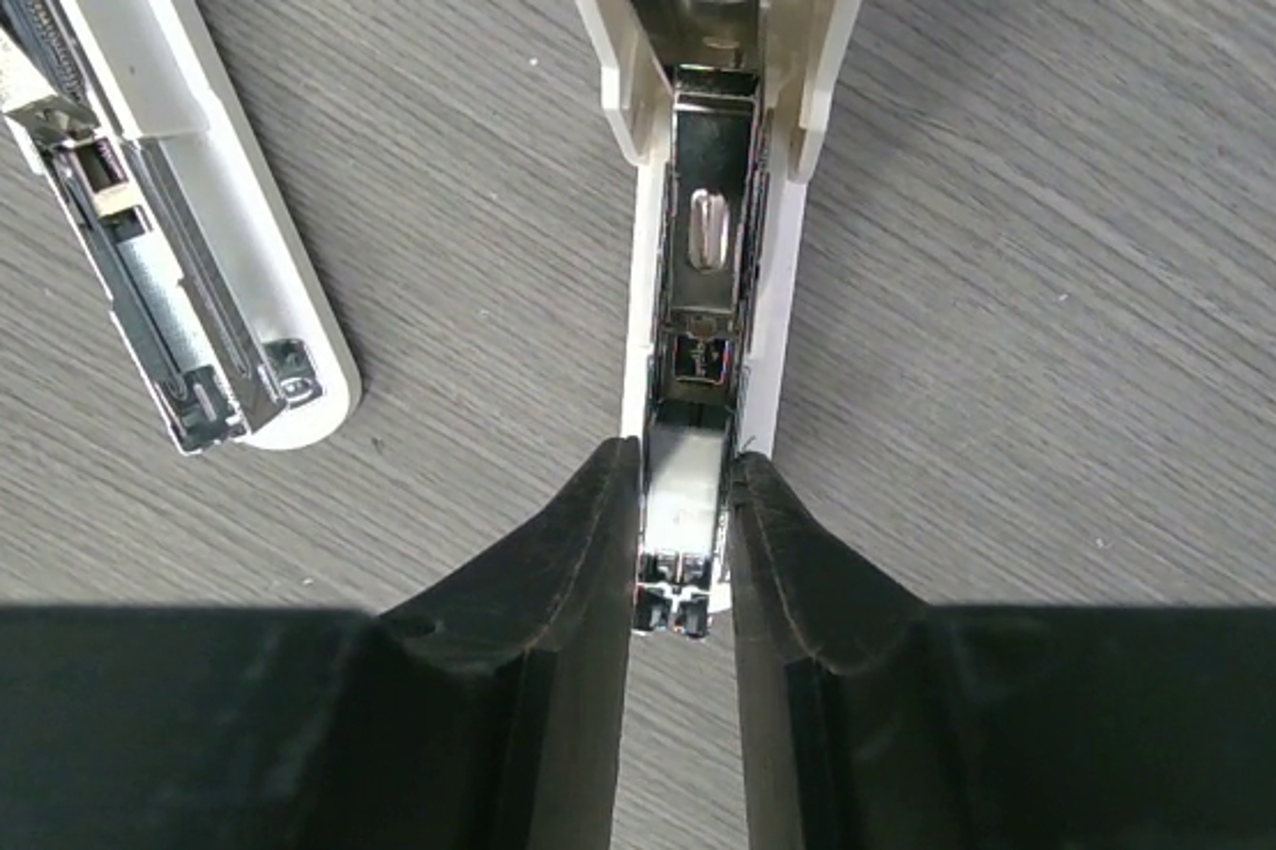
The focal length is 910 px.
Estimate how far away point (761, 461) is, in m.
0.137
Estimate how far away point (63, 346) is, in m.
0.190
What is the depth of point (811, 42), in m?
0.103
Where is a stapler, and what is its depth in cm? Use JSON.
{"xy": [81, 33], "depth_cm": 14.0}
